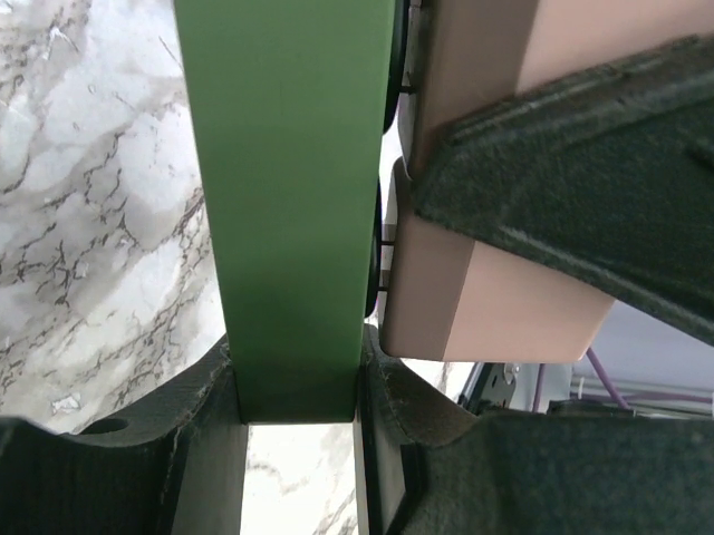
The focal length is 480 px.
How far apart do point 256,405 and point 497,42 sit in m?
0.091

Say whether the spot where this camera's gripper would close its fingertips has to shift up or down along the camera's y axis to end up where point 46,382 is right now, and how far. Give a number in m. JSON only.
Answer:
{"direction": "down", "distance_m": 0.026}

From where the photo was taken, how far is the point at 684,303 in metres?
0.078

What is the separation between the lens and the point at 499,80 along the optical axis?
0.217ft

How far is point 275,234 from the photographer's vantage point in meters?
0.083

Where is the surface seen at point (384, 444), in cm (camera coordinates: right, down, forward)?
(0.4, 2.8, 7.8)

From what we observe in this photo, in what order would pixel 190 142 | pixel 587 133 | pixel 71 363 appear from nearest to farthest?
1. pixel 587 133
2. pixel 71 363
3. pixel 190 142

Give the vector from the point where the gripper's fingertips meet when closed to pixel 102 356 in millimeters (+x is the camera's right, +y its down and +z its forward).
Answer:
(-95, 18, 54)

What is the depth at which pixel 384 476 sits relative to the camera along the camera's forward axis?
0.078 m

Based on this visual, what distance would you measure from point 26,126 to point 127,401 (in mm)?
123

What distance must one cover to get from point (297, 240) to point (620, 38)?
54 mm

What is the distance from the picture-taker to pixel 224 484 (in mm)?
96

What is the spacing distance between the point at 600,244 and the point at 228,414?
3.04 inches

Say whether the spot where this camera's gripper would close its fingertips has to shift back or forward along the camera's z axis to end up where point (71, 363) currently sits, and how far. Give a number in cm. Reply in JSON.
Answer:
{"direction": "forward", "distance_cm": 4.4}

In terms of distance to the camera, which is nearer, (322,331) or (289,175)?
(289,175)

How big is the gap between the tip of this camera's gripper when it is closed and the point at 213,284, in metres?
0.119

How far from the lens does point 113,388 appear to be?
0.675ft

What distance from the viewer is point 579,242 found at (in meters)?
0.075

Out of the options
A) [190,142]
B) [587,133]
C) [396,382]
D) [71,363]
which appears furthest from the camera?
[190,142]

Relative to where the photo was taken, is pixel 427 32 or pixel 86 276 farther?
pixel 86 276

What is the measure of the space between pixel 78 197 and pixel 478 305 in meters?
0.177

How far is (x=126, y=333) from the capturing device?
0.693 ft

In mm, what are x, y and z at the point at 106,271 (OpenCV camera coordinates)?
(-110, 2, 205)

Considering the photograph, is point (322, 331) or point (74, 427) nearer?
point (322, 331)

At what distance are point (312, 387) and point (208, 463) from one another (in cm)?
3.4

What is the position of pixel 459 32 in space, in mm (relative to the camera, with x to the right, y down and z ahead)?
(13, -30, 63)

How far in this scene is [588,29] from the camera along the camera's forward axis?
2.46 inches
